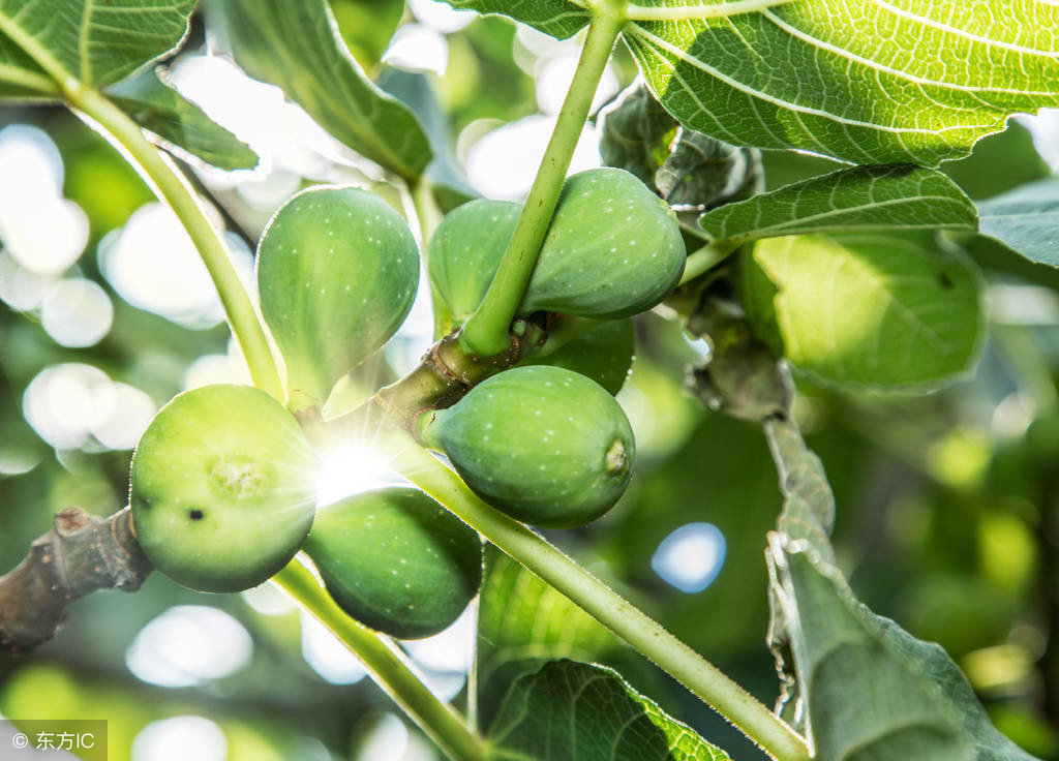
### Could you tell me how far apart the unripe fig at 334,282 and the young leaf at 847,205 really are, in mm?
118 millimetres

### Tell me how far into the scene the young leaf at 847,205 sits, measured from the camera. I need it in mm.
345 millimetres

### Depth to point 549,509, please. I need it in mm.
313 millimetres

